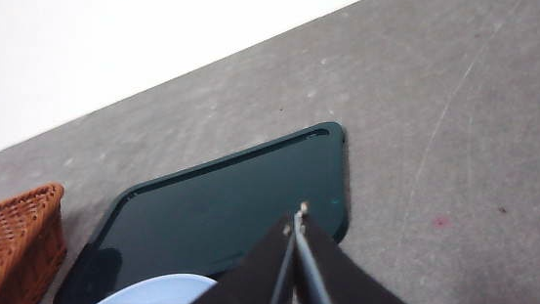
**Question:** Tell me how far into the scene the brown wicker basket located at x=20, y=247 sits, measured from the camera. Use cm.
**Answer:** Approximately 36.4 centimetres.

**Question:** Say whether the brown wicker basket located at x=20, y=247 is left of the gripper. (Y/N)
**Answer:** Y.

